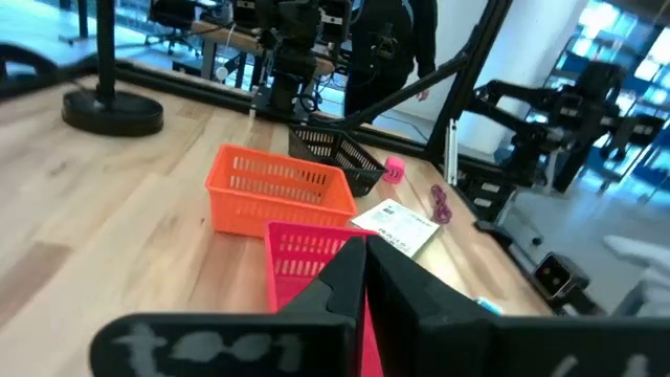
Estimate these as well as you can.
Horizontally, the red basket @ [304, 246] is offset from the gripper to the left.
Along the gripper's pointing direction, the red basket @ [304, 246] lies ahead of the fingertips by 0.185 meters.
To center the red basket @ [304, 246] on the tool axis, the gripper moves 0.042 meters left and 0.101 meters down.
